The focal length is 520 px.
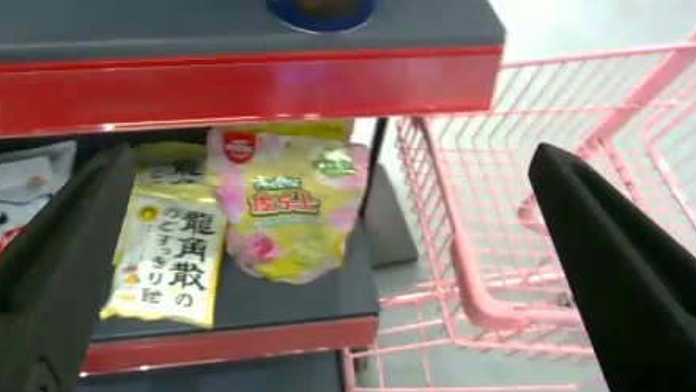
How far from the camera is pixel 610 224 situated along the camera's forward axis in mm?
104

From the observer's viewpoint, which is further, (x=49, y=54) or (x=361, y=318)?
(x=361, y=318)

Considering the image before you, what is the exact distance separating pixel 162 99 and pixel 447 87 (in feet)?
0.544

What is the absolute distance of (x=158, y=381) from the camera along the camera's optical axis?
919mm

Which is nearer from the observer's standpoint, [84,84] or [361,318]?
[84,84]

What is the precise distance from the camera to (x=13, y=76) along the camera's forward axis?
253 millimetres

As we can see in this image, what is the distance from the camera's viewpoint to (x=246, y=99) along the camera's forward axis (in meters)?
0.288

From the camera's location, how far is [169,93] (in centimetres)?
27.6

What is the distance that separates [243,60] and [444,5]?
0.422 feet

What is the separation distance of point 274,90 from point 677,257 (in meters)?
0.227

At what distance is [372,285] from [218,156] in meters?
0.260

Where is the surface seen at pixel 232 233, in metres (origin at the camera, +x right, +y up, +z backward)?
(-0.137, -0.046, -0.605)

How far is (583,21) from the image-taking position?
1.967m

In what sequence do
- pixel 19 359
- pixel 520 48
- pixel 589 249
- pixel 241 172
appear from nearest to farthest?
pixel 19 359, pixel 589 249, pixel 241 172, pixel 520 48

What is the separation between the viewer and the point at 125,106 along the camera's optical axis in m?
0.273

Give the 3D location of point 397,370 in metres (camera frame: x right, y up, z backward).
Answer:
(0.095, -0.345, -1.047)

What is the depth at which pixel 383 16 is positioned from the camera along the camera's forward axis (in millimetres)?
303
